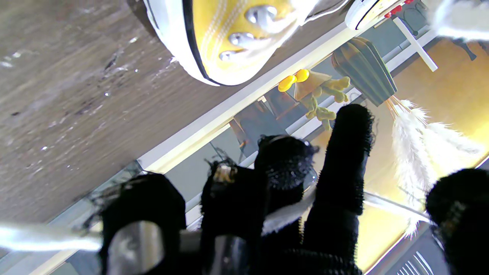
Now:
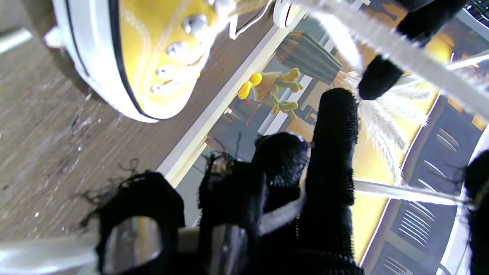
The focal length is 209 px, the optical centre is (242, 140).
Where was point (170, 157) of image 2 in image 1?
[190, 127]
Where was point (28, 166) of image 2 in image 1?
[46, 98]
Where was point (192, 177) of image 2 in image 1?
[205, 154]
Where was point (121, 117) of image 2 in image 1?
[160, 73]
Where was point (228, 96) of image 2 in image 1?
[267, 84]
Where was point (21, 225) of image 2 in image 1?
[25, 154]
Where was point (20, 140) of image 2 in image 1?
[43, 66]
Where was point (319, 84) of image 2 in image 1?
[366, 102]
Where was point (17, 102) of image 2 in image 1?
[48, 20]
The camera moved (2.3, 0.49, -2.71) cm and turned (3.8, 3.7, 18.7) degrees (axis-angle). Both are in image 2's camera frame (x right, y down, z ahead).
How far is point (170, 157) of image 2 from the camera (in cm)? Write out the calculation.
Match in image 1: (190, 127)
Lens distortion: small
Corrected for the turn = (190, 127) rotated by (-3.8, -3.7, -18.7) degrees = (176, 160)
Shift in x = 176 - 170 = 6 px, too small to triangulate
Estimated depth ≈ 48.0 cm
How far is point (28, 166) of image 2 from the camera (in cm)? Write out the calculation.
Match in image 1: (46, 98)
Lens distortion: too large to triangulate
Estimated depth ≈ 14.2 cm
